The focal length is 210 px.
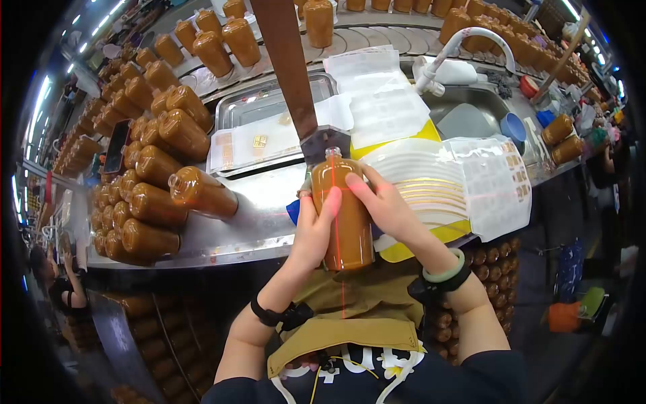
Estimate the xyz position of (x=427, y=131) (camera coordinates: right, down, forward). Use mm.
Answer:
(249, -161, 468)

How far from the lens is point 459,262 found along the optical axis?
0.26 meters

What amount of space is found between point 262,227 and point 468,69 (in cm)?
76.3

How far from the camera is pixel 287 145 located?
19.19 inches

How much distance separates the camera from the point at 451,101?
2.507ft

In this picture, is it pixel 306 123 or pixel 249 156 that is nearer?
pixel 306 123

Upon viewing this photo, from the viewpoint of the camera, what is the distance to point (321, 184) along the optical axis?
1.037ft

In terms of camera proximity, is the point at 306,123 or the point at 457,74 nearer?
the point at 306,123

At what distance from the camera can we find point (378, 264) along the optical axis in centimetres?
49.5

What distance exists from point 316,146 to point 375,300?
1.129 ft

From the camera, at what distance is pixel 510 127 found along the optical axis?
18.03 inches

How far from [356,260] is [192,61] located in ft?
3.04

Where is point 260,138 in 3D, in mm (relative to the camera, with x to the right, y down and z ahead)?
(-176, -145, 489)

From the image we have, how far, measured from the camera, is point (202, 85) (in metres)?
0.54

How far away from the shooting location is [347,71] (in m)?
0.49

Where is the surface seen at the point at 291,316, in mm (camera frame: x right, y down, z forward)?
(-65, 206, 306)

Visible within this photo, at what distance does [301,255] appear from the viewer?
0.905ft

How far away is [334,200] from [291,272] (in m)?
0.12

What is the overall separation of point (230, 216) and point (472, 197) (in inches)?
23.24

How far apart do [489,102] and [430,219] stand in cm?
79.3
